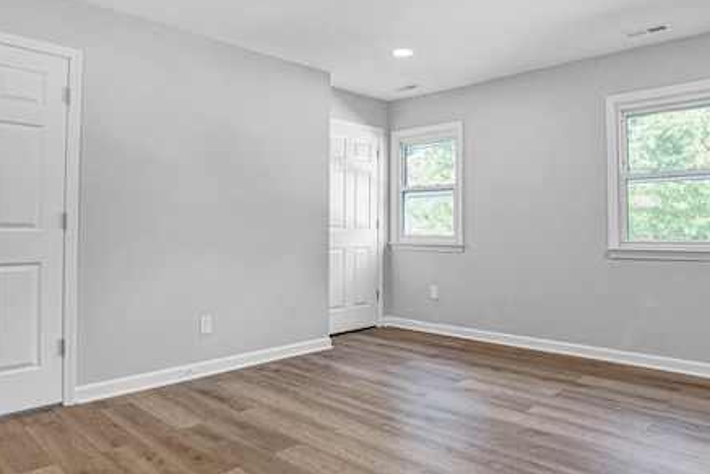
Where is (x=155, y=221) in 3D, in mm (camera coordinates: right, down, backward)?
(-1369, -102, -3734)

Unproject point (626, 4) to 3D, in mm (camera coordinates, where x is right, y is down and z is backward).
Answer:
(1755, -1504, -3249)

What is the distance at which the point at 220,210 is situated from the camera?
4084 mm

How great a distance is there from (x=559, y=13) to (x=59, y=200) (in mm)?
3419

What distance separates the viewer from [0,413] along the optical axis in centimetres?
313

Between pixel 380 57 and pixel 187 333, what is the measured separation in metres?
2.71

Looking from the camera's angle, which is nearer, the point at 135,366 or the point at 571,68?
the point at 135,366

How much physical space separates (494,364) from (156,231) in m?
2.75

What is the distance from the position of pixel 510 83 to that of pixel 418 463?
146 inches

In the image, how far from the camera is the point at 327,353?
15.1 feet

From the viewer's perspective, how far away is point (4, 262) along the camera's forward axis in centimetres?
314

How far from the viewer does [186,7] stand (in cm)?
351

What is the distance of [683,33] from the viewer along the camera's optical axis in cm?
368

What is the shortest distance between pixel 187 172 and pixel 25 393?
5.61 ft

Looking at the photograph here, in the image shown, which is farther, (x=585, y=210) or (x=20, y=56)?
(x=585, y=210)

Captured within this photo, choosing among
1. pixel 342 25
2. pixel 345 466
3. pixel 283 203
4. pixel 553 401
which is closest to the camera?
pixel 345 466

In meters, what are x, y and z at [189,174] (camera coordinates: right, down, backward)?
(-1.19, -0.45, -3.91)

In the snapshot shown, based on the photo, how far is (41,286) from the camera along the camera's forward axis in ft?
10.7

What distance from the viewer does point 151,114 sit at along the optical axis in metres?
3.72

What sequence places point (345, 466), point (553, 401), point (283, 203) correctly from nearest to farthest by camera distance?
point (345, 466), point (553, 401), point (283, 203)

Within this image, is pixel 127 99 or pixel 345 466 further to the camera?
pixel 127 99

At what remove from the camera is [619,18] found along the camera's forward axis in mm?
3472

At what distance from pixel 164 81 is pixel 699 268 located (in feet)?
13.5
